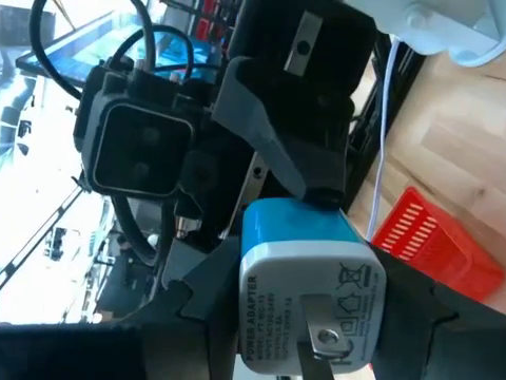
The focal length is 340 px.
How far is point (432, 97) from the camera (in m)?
0.437
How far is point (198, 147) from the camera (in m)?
0.180
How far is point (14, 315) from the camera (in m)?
3.606
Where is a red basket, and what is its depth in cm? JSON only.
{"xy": [422, 235], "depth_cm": 37.2}
